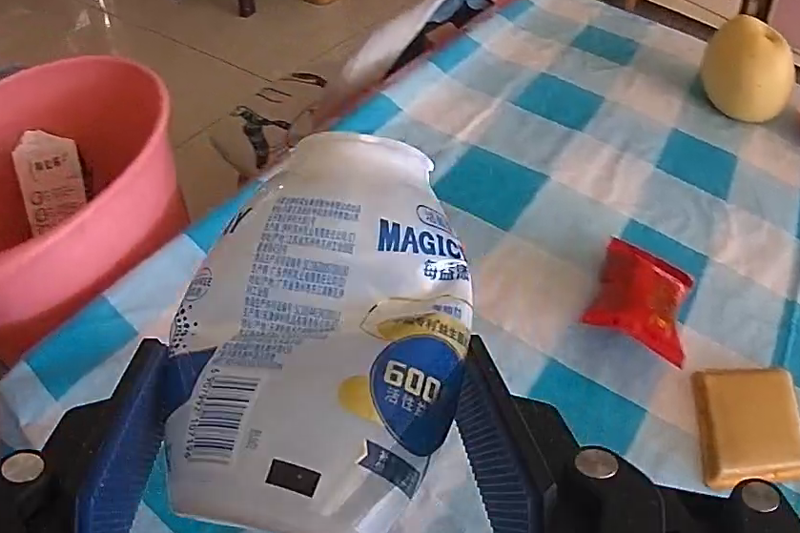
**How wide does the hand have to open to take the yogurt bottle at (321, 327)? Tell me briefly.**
The yogurt bottle at (321, 327) measures 2.3 in across.

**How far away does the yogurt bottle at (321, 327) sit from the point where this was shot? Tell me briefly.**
The range from the camera to the yogurt bottle at (321, 327) is 4.4 in.

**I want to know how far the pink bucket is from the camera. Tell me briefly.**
Along the camera's viewing axis, the pink bucket is 10.9 in out.

